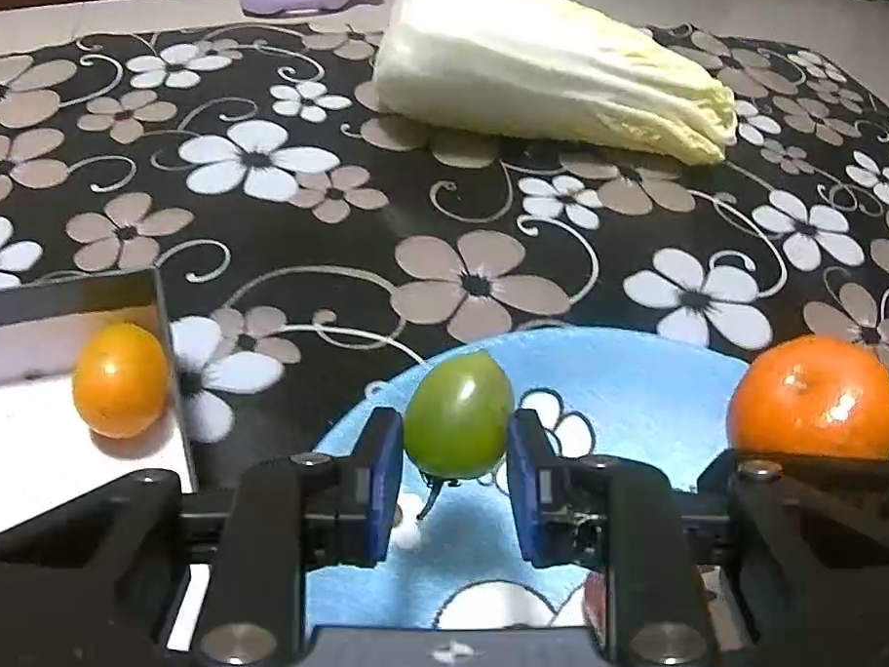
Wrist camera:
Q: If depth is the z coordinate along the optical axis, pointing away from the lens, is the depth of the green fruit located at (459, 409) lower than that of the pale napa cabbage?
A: yes
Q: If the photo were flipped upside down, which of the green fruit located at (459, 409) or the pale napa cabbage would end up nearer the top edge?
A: the green fruit
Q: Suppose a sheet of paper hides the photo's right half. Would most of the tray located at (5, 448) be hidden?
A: no
